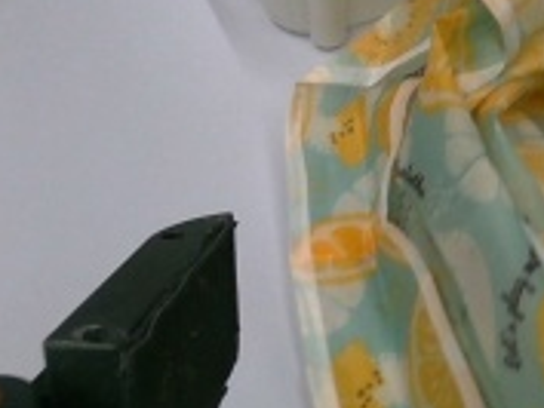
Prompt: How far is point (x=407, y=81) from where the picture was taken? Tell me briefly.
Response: The range from the camera to point (x=407, y=81) is 23.5 cm.

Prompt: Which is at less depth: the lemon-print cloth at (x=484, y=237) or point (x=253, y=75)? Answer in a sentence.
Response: Comparing the lemon-print cloth at (x=484, y=237) with point (x=253, y=75), the nearer to the camera is the lemon-print cloth at (x=484, y=237).

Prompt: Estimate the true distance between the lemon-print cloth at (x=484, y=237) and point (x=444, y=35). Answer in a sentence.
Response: As the crow flies, the lemon-print cloth at (x=484, y=237) to point (x=444, y=35) is 7.8 cm.

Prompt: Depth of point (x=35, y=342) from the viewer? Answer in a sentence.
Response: Relative to the camera, point (x=35, y=342) sits at a depth of 22.9 cm.

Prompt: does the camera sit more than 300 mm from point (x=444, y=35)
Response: No.

